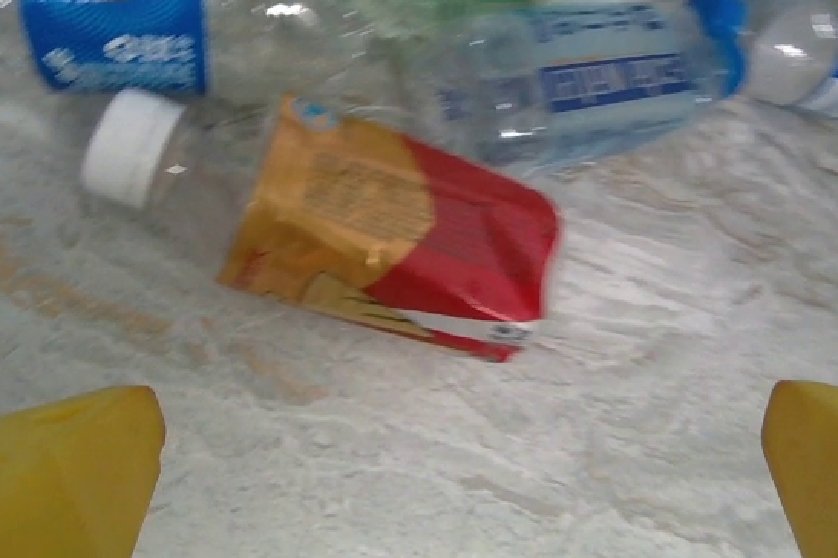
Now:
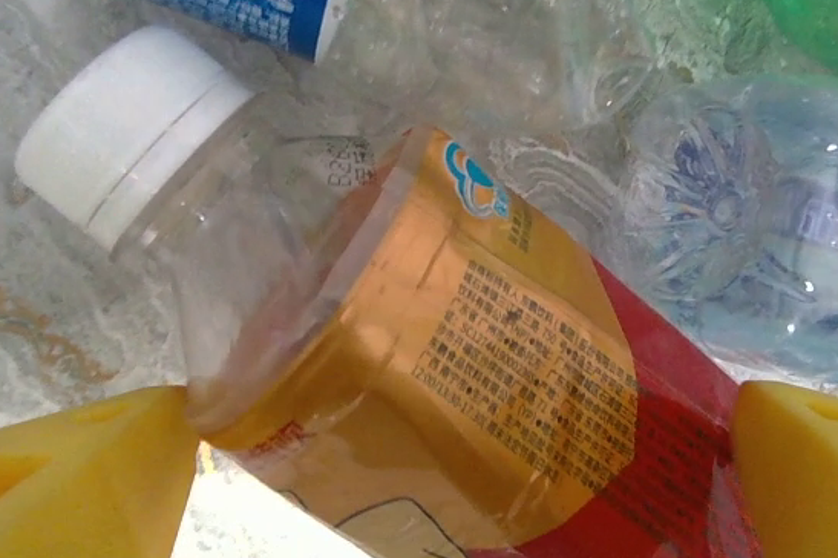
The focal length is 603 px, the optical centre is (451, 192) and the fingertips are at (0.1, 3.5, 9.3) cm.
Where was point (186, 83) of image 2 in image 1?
[151, 109]
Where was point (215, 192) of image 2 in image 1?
[181, 158]
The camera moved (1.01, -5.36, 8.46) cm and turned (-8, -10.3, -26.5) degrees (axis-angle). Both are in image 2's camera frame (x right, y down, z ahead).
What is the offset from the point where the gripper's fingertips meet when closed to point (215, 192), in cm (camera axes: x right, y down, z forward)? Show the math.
Same point in image 1: (181, 158)
Lens distortion: small
With the camera's turn undone = (181, 158) rotated by (8, 10.3, 26.5) degrees = (354, -11)
Disparity in y = -11 − 192 = -203 px
Pixels from centre = -11 − 192 = -203 px
Depth = (focal length × move down − pixels from centre × move ahead) ÷ disparity = (603 × (-5.36) − (-203) × 8.46) ÷ (-203) = (-3232.08 − (-1717.38)) ÷ (-203) = -1514.7 ÷ (-203) = 7.5 cm
Right of the camera = (x − centre x) × depth ÷ focal length = (215 − 451) × 7.5 ÷ 603 = -2.9 cm
Down from the camera = (y − centre y) × depth ÷ focal length = (192 − 192) × 7.5 ÷ 603 = 0.0 cm
Offset = (right, down, depth) − fingertips = (-2.9, 0.0, 7.5) − (0.1, 3.5, 9.3) = (-3.0, -3.5, -1.8) cm
Would closing now pinch that exact spot? no
